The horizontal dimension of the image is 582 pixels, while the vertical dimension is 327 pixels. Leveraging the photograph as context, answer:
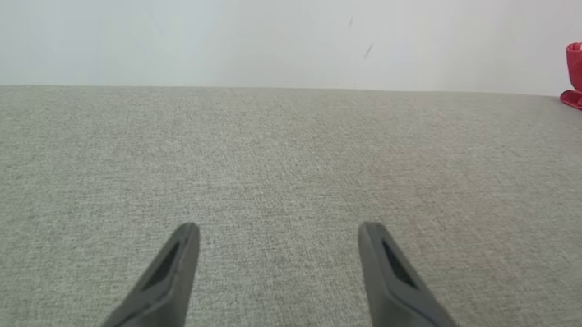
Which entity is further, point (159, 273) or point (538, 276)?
point (538, 276)

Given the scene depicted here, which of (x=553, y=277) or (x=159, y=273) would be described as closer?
(x=159, y=273)

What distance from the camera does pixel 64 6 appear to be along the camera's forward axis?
0.417 metres

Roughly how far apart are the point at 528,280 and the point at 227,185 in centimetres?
14.2

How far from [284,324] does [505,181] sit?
17.1cm

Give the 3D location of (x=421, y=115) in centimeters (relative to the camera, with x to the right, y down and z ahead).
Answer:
(10.1, -3.7, 31.9)

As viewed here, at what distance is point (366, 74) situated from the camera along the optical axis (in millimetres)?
554

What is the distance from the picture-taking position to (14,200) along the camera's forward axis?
0.171 metres

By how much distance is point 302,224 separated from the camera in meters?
0.179

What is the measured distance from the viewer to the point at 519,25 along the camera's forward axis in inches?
22.69

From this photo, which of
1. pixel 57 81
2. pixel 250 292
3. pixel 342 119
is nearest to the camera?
pixel 250 292

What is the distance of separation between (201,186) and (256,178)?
2.9 centimetres

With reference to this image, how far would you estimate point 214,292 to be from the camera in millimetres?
142

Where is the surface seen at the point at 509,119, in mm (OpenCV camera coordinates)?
(179, -36, 338)

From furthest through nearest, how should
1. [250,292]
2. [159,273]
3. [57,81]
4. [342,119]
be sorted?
[57,81] > [342,119] > [250,292] > [159,273]

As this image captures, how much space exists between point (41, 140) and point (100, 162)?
4.7cm

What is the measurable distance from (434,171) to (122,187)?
0.171 metres

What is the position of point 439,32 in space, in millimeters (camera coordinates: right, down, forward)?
(197, -174, 554)

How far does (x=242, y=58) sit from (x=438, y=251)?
38.3 centimetres

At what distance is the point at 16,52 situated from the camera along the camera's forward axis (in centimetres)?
42.4

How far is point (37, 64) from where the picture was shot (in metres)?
0.436

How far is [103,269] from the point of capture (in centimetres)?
14.4

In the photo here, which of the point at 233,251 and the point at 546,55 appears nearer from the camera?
the point at 233,251
